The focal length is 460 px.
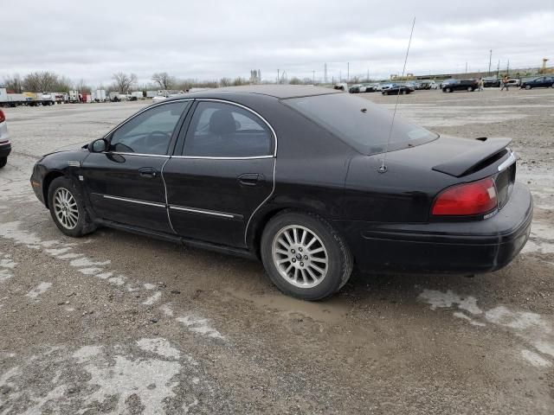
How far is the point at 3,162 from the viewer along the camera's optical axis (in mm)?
9703

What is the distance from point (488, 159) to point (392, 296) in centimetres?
122

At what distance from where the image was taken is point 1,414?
2373 mm

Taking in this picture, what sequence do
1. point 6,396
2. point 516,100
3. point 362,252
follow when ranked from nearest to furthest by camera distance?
point 6,396 → point 362,252 → point 516,100

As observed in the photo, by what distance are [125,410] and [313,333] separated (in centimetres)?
125

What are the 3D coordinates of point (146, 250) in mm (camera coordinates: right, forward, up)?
(-1328, 4664, -437)

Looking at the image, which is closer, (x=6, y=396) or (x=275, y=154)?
(x=6, y=396)

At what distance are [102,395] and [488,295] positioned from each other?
275cm

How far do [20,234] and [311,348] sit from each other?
13.2ft

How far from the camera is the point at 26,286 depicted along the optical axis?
388cm

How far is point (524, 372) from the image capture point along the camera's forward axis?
2.56 m

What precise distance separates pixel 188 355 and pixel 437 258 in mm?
1671

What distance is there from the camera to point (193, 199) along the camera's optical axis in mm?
3803

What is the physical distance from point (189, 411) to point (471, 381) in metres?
1.53

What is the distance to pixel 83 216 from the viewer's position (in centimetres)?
492

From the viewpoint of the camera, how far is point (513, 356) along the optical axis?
107 inches

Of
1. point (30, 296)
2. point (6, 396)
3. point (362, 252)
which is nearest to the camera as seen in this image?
point (6, 396)

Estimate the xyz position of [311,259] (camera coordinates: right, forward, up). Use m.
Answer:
(0.25, 3.33, -0.38)

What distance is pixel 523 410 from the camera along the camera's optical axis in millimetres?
2281

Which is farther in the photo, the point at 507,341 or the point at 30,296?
the point at 30,296

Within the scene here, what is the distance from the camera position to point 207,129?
12.7 feet

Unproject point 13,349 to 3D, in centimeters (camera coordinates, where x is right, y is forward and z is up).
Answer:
(-171, 297, -93)

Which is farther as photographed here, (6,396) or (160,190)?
(160,190)
